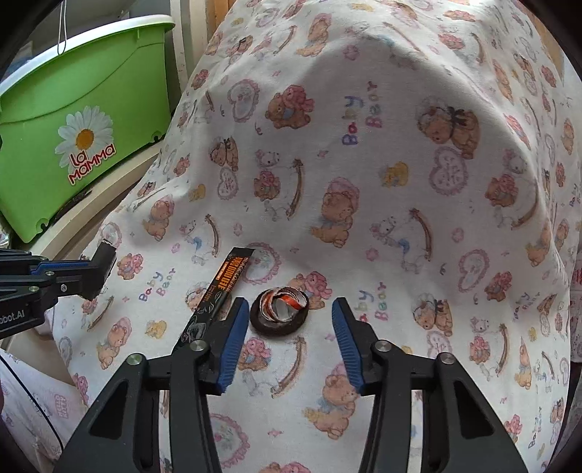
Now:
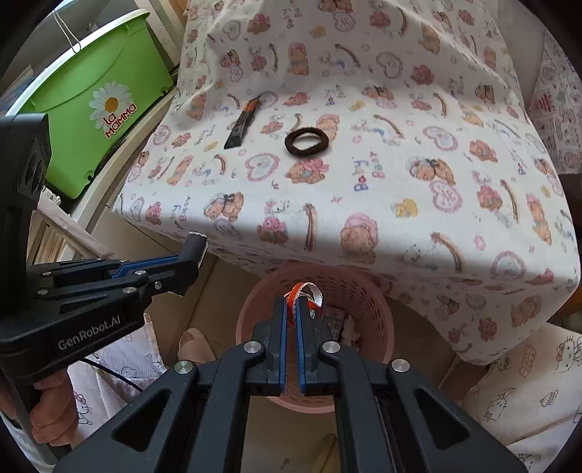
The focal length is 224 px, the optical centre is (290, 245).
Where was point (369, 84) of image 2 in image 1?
[429, 294]
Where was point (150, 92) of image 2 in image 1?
[138, 134]
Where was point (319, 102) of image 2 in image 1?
hidden
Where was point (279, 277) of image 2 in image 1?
hidden
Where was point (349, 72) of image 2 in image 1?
[410, 266]
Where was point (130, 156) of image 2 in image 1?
[88, 222]
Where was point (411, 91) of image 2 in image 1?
[476, 313]
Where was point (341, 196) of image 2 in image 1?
out of view
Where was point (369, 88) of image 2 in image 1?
[426, 304]
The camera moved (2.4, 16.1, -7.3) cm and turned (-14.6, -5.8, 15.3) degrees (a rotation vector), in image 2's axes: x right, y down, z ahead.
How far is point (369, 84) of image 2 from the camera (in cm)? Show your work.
In image 1: (429, 294)
Lens distortion: too large to triangulate
Estimated depth ≈ 20.0 cm
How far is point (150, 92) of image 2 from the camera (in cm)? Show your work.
In image 1: (138, 134)
Lens distortion: too large to triangulate
Estimated depth ≈ 36.2 cm
